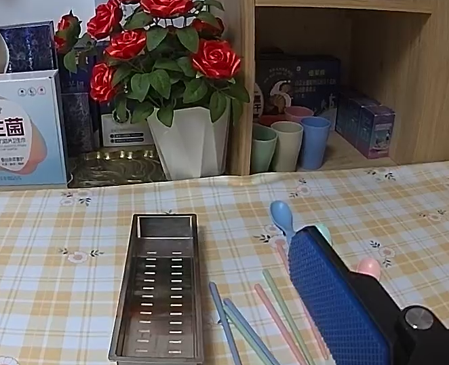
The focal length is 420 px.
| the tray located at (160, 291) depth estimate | 54.6 centimetres |
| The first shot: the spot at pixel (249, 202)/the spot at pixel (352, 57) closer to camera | the spot at pixel (249, 202) |
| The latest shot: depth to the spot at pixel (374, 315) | 8.6 centimetres |
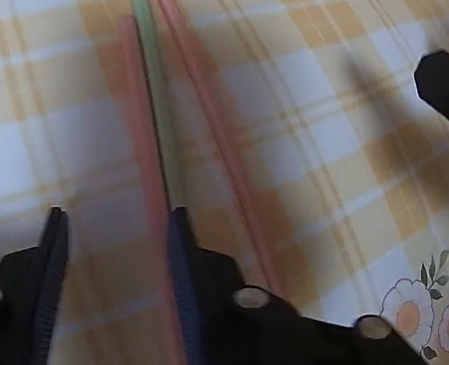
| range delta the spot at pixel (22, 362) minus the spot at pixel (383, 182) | -12.8 centimetres |
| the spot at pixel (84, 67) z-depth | 15.3 centimetres |
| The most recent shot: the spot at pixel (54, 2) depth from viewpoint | 15.6 centimetres |
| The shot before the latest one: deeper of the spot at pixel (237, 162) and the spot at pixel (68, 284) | the spot at pixel (237, 162) |
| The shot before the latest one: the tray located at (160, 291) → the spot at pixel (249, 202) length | 27.3 centimetres |
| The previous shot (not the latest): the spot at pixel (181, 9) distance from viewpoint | 58.0 centimetres |
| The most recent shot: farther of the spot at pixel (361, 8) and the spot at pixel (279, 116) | the spot at pixel (361, 8) |
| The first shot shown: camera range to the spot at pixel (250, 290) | 56.0 centimetres |
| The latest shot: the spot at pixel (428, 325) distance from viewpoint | 18.1 centimetres |
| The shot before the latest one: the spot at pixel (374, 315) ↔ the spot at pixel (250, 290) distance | 48.8 centimetres |
